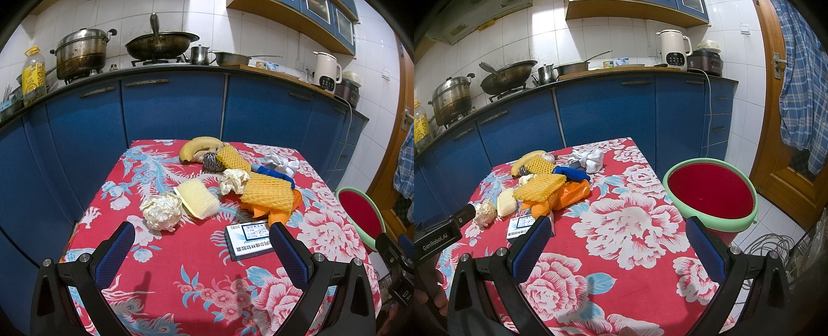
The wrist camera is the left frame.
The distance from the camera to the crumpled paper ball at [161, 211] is 0.202m.
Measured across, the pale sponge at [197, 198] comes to 0.050m.
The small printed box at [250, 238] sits 0.201m from the camera.
